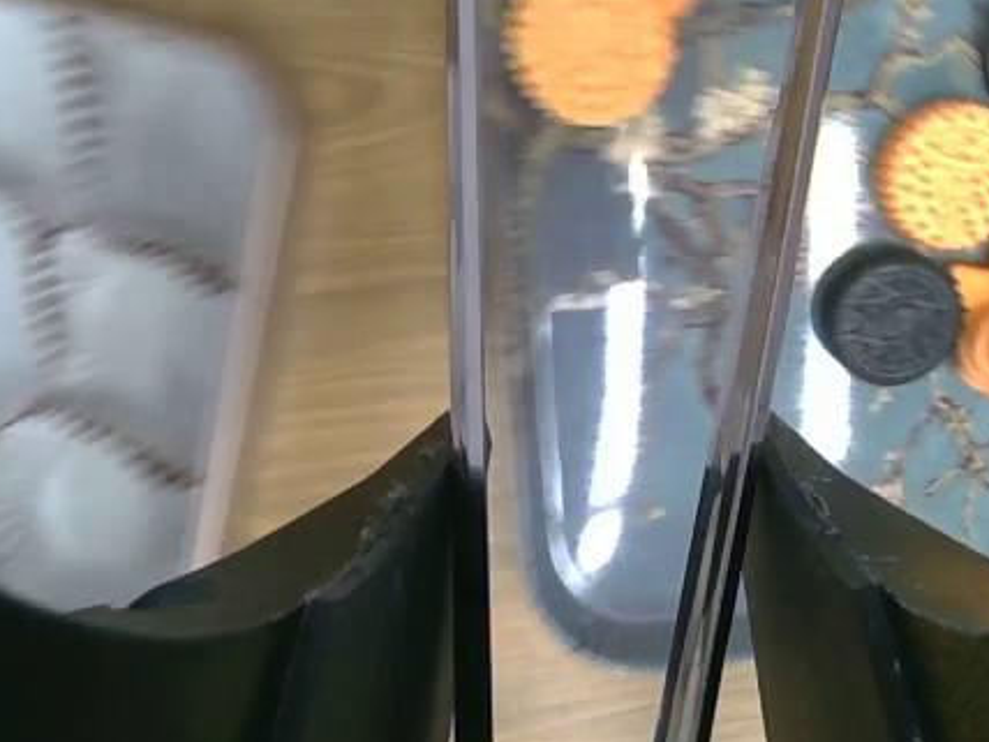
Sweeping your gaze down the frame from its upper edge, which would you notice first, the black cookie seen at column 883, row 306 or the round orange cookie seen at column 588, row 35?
The round orange cookie
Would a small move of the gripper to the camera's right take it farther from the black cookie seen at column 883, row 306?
No
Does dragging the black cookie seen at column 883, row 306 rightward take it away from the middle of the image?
Yes
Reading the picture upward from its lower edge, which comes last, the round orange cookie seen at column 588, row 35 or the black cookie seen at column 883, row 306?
The round orange cookie
